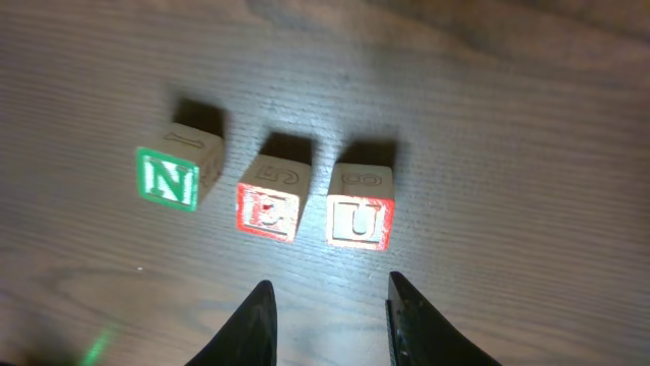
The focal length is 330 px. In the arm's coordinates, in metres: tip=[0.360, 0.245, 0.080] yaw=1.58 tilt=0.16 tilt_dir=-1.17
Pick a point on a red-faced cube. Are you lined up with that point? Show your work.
Red-faced cube: at (362, 188)
Spot straight below the gripper: (341, 198)
Offset right in the image ≈ 0.009 m
Offset up in the image ≈ 0.002 m
Image right, in the arm's axes = (cos(yaw), sin(yaw)) = (cos(1.58), sin(1.58)) = (-0.009, 1.000)
Image up, in the arm's axes = (-sin(yaw), cos(yaw)) = (-1.000, -0.009)
Move = offset right · image right + offset up · image up = 0.009 · (-0.009, 1.000) + 0.002 · (-1.000, -0.009) = (-0.002, 0.009) m
Target = tip + move = (0.360, 0.245) + (-0.002, 0.009) = (0.358, 0.254) m
Distance to move = √((-0.002)² + 0.009²) = 0.009 m
Lined up (within 0.02 m)? 0.009 < 0.02, so yes
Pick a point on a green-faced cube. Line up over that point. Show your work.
Green-faced cube: at (179, 163)
Spot straight below the gripper: (341, 198)
Offset right in the image ≈ -0.075 m
Offset up in the image ≈ 0.012 m
Image right, in the arm's axes = (cos(yaw), sin(yaw)) = (cos(1.58), sin(1.58)) = (-0.009, 1.000)
Image up, in the arm's axes = (-sin(yaw), cos(yaw)) = (-1.000, -0.009)
Move = offset right · image right + offset up · image up = -0.075 · (-0.009, 1.000) + 0.012 · (-1.000, -0.009) = (-0.011, -0.075) m
Target = tip + move = (0.360, 0.245) + (-0.011, -0.075) = (0.349, 0.170) m
Distance to move = √((-0.011)² + (-0.075)²) = 0.076 m
Lined up already (within 0.02 m)? 0.076 ≥ 0.02, so no
